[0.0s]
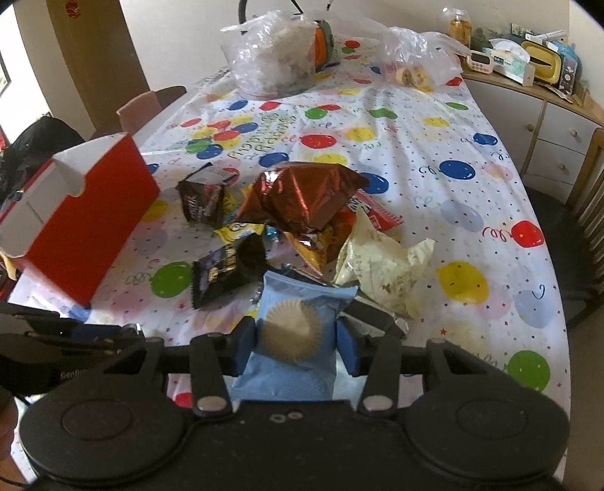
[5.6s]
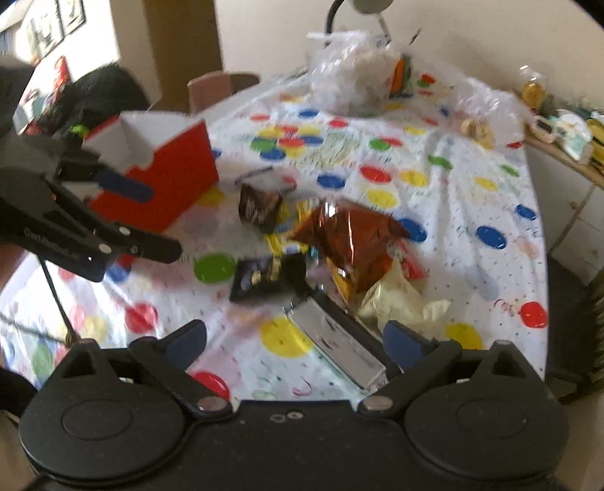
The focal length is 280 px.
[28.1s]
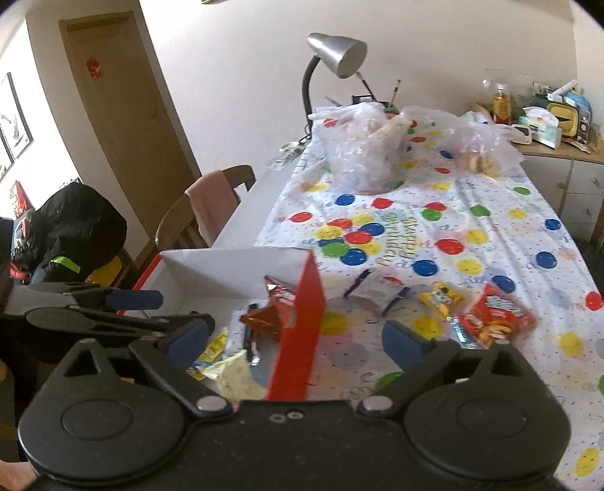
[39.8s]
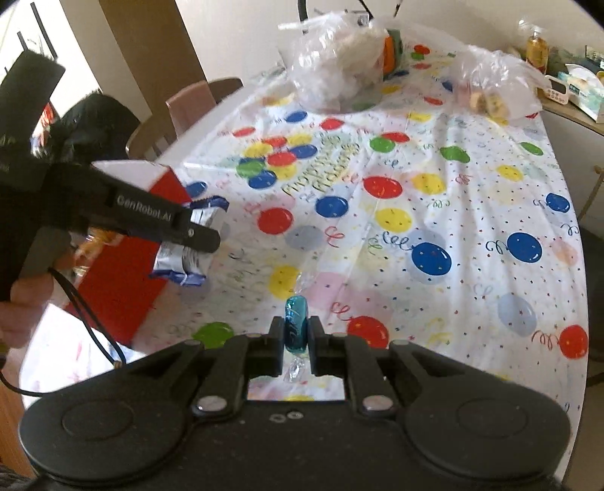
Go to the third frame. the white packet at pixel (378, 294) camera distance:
39 centimetres.
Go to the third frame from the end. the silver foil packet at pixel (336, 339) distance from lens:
23 centimetres.
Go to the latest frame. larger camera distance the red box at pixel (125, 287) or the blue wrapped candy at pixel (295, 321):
The red box.
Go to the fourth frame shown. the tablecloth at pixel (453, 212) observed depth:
30 centimetres.
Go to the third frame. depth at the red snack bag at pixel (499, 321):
29 centimetres.
